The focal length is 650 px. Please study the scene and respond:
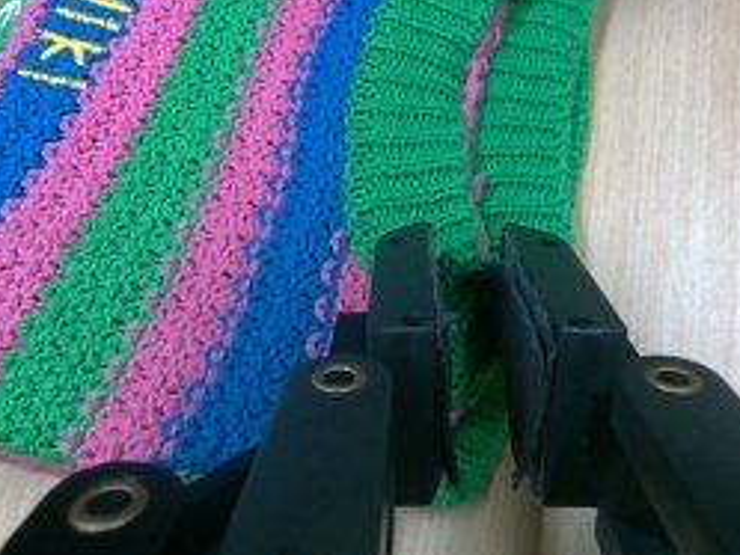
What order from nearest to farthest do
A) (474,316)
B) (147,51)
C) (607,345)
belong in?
(607,345) → (474,316) → (147,51)

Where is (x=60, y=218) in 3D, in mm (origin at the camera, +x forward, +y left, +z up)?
(110, 50, 10)

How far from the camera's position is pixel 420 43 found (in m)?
0.121

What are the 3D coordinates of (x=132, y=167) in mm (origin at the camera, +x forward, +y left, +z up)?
(114, 40, 19)

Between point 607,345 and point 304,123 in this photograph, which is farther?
point 304,123

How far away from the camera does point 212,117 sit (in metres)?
0.119

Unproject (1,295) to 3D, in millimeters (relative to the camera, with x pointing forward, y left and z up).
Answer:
(106, 58, -3)

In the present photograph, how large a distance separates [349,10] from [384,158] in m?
0.039

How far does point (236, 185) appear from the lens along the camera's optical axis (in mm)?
112

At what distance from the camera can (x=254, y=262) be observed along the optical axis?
0.107m

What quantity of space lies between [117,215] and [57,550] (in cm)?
6.6

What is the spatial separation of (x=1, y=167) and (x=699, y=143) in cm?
12.8

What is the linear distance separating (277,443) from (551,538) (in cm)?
5.8

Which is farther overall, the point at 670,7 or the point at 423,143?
the point at 670,7

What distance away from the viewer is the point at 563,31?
12.7cm

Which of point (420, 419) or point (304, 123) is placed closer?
point (420, 419)

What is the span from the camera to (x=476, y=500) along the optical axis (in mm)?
105

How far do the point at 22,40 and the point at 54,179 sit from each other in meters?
0.039

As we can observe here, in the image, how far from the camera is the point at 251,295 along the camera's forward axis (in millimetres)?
105

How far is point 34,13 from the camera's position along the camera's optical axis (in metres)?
0.138

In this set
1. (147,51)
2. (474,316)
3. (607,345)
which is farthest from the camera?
(147,51)

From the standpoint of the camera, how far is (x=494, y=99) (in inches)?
4.77

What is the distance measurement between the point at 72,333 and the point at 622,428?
0.082 meters
